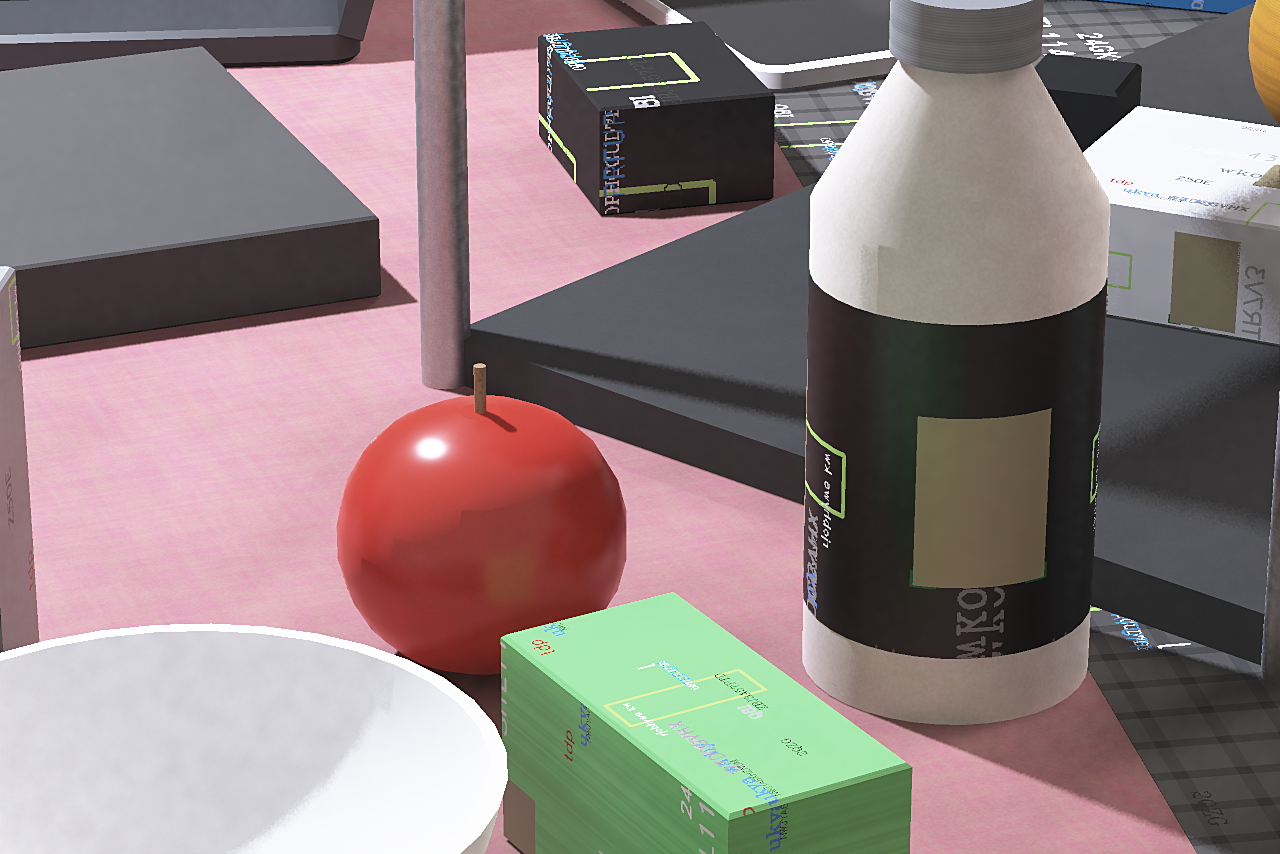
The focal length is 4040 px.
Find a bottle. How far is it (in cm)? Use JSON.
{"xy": [954, 382], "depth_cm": 79.1}
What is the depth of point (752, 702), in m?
0.734
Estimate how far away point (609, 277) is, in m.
1.017
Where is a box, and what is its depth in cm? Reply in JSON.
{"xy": [656, 118], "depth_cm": 108.5}
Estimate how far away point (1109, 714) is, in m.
0.825
